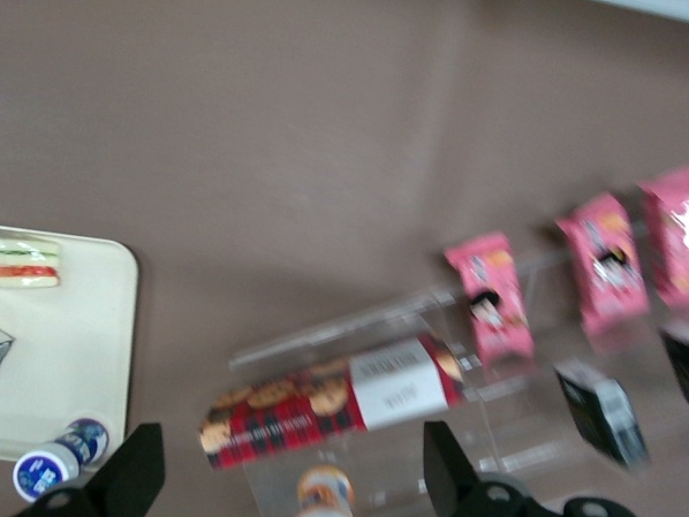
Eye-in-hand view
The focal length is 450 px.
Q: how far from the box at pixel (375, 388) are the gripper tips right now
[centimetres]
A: 24.2cm.
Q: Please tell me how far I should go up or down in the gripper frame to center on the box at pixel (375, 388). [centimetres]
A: Down: 7.6cm.
